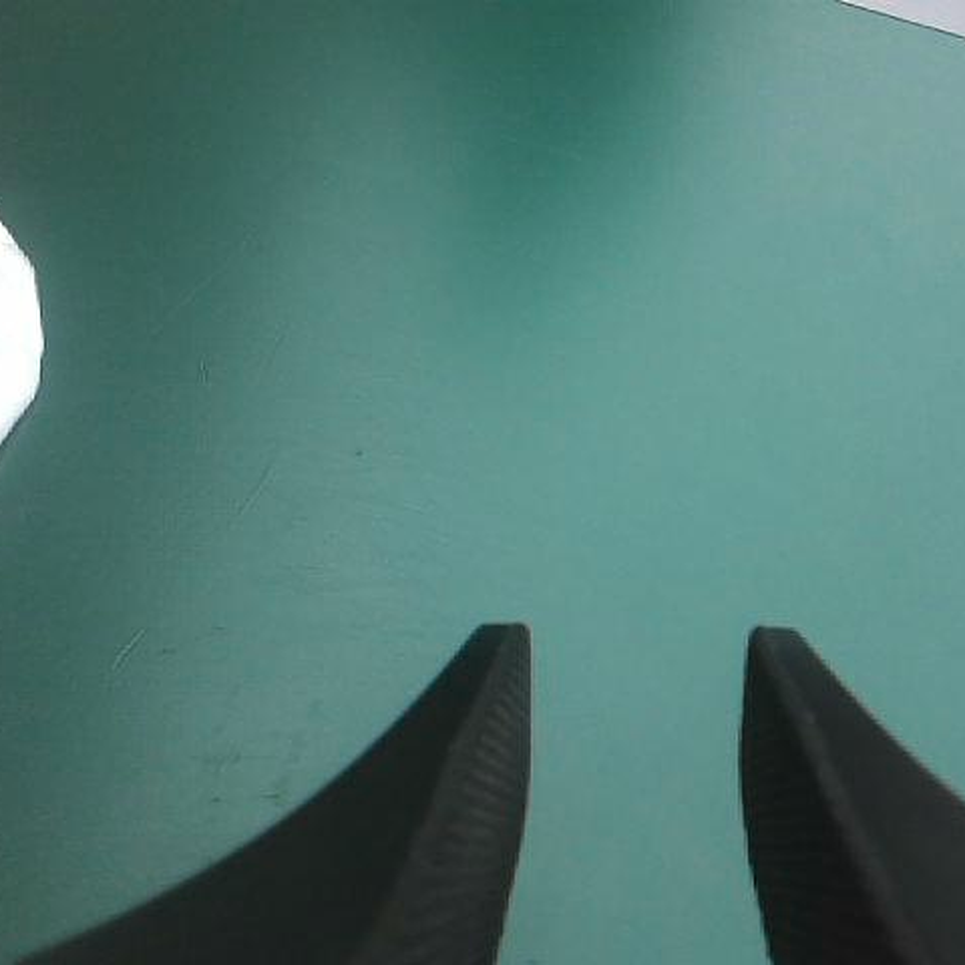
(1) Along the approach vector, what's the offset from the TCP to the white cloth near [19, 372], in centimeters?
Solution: 28.0
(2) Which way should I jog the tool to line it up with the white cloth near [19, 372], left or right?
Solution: left
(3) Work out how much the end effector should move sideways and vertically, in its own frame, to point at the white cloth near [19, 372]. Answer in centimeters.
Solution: left by 24.5 / down by 4.5
